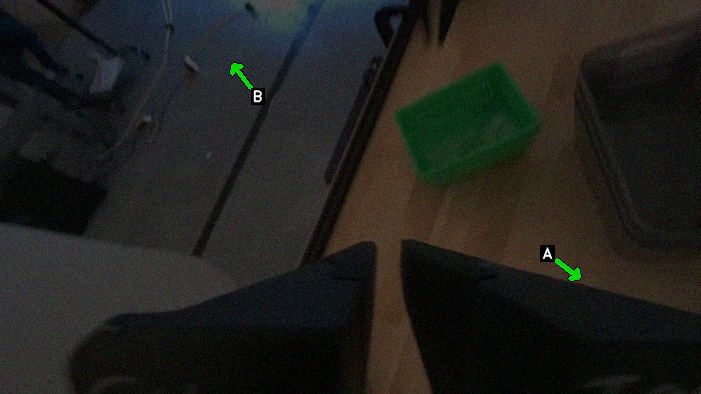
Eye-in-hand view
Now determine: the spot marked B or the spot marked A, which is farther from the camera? the spot marked B
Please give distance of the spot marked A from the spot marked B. 9.7 feet
